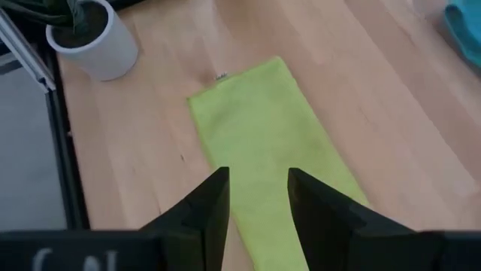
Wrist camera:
If I want the fingers aimed exactly at the white pot at pixel (95,41), how do I shift them without going forward?
7.8 inches to the left; 2.3 inches up.
Estimate the camera's range to the white pot at pixel (95,41).
12.4 inches.
Fingertips to the strip at pixel (262,135), what's the distance?
9.0 inches.
